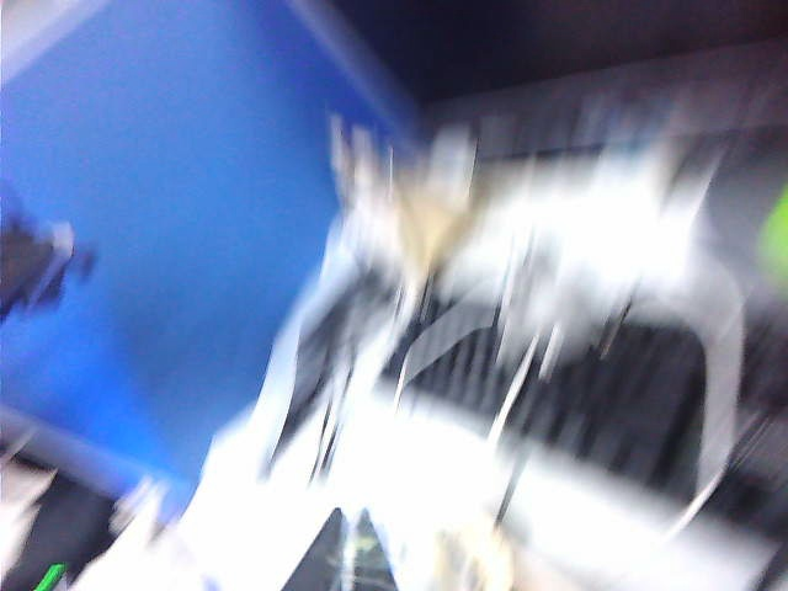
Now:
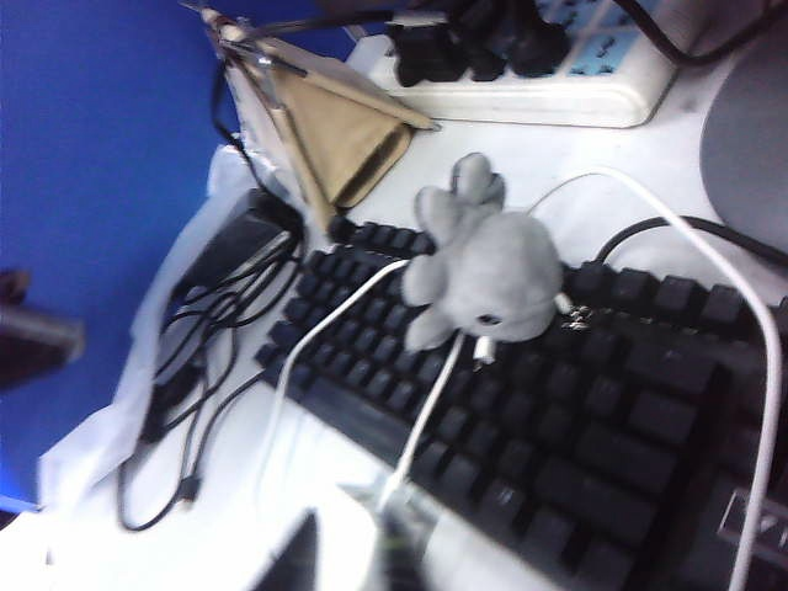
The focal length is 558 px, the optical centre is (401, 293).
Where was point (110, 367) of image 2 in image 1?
[250, 379]
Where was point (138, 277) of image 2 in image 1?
[274, 308]
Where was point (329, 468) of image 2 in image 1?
[440, 437]
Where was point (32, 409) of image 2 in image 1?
[194, 409]
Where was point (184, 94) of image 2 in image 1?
[314, 169]
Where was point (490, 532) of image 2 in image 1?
[568, 455]
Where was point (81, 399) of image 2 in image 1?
[228, 403]
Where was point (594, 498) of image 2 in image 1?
[639, 421]
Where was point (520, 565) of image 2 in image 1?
[590, 484]
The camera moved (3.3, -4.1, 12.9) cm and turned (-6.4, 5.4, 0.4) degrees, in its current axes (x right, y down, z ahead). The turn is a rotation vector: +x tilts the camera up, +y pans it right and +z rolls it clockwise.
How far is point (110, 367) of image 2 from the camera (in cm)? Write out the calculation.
Same point in image 1: (250, 379)
Lens distortion: small
Without the rotation = (250, 379) rotated by (6.4, -5.4, -0.4) degrees = (194, 319)
Parallax in x = 194 - 110 = 84 px
Pixels from centre = 194 - 401 = -207 px
Depth = (focal length * move right - pixels from centre * move ahead) / parallax = (558 * 3.3 - (-207) * 12.9) / 84 = (1841.4 - (-2670.3)) / 84 = 4511.7 / 84 = 53.7 cm
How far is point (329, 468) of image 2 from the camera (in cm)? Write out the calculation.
Same point in image 1: (440, 437)
Lens distortion: small
Without the rotation = (440, 437) rotated by (6.4, -5.4, -0.4) degrees = (388, 372)
Parallax in y = 372 - 468 = -96 px
Pixels from centre = 372 - 293 = 79 px
Depth = (focal length * move down - pixels from centre * move ahead) / parallax = (558 * (-4.1) - 79 * 12.9) / (-96) = (-2287.8 - 1019.1) / (-96) = -3306.9 / (-96) = 34.4 cm
